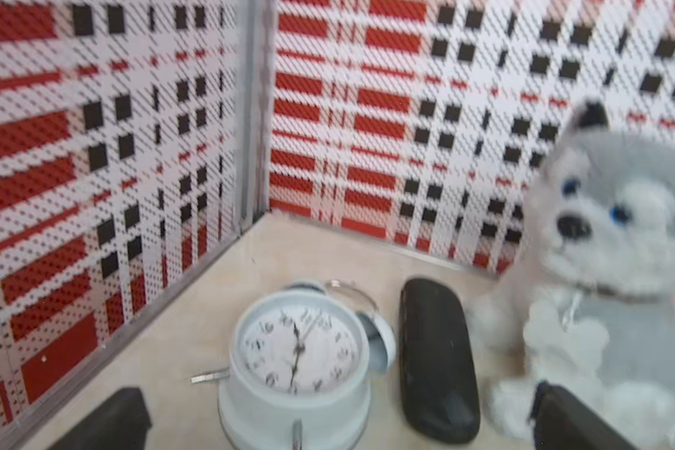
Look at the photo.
- Tapping the grey plush dog near (x=628, y=206) on its right edge sends it which way, toward the centre or away from the centre of the image?
- Toward the centre
- Would moving the grey plush dog near (x=628, y=206) a bit to the left, as the camera sees it, bring it sideways closer to the alarm clock near (x=309, y=349)?
- Yes
